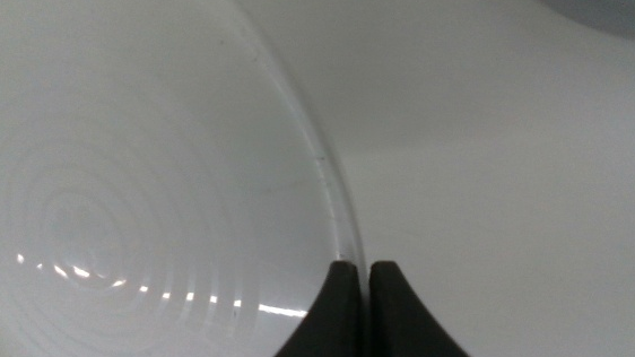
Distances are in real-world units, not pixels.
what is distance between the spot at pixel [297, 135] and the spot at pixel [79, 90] 13.1 cm
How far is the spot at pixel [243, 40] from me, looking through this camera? 25.9 cm
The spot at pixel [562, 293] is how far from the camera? 23.0 cm
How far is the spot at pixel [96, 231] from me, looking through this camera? 14.3 cm
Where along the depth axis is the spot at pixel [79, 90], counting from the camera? 13.4 cm
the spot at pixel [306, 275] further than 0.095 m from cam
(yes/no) yes
